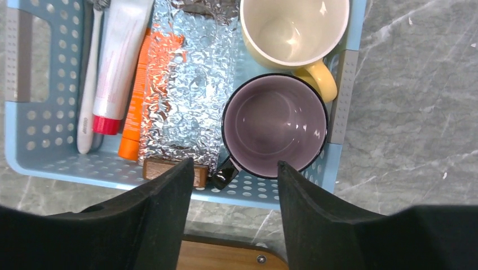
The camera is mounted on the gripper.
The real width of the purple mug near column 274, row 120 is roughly 8.9 centimeters.
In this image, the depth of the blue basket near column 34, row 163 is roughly 22.6 centimeters.
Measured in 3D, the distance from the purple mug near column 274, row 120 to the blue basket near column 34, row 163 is 23.1 centimeters.
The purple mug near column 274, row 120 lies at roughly 24.6 centimeters from the camera.
